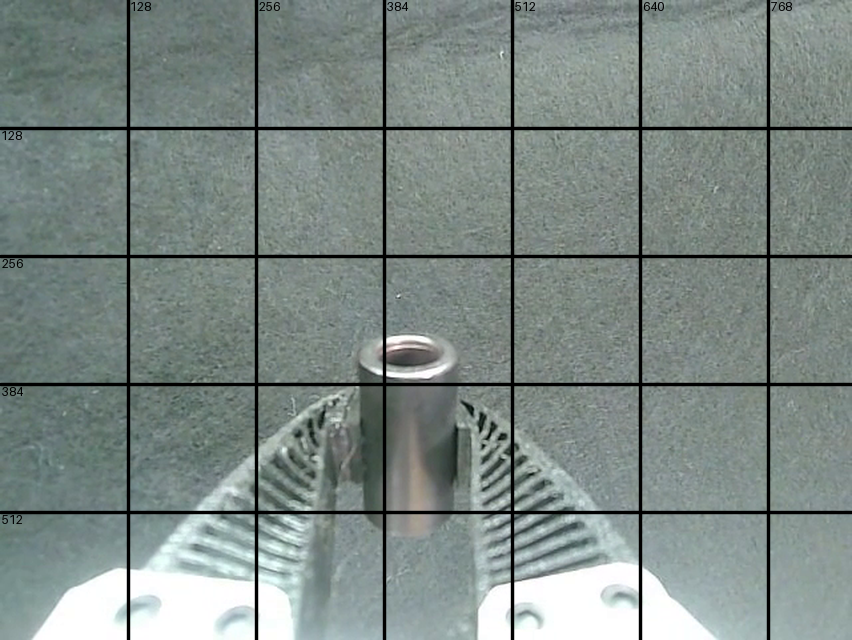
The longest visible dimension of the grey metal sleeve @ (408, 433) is 41 mm.
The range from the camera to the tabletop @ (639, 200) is 240 mm.
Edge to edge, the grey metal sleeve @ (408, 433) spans 19 mm.
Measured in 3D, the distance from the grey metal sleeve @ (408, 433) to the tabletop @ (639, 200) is 167 mm.
